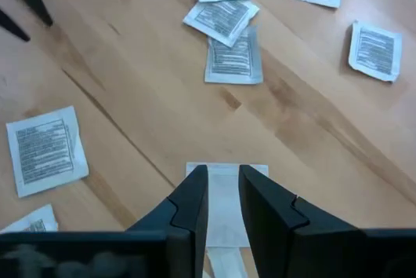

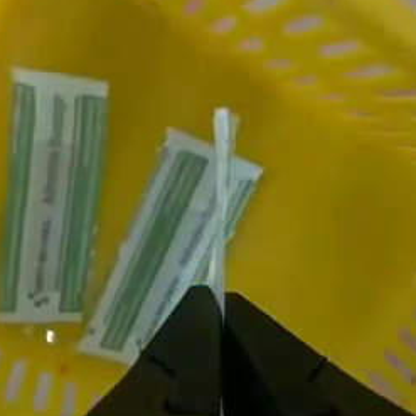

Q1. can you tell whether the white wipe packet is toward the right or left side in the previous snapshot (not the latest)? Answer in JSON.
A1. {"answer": "right"}

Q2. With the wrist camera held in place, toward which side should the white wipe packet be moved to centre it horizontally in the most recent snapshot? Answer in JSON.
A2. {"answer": "right"}

